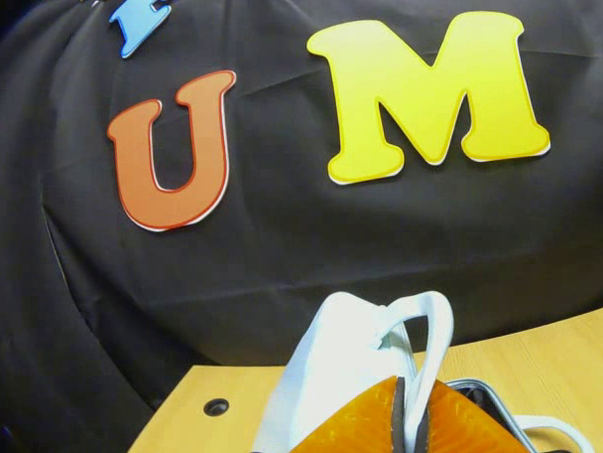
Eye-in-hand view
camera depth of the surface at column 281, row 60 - 17 in
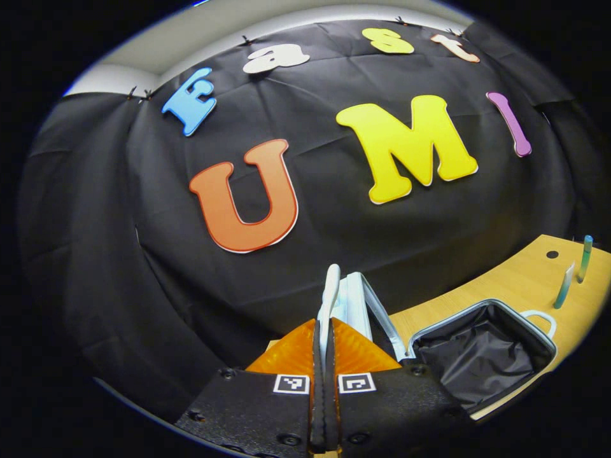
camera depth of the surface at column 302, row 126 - 18 in
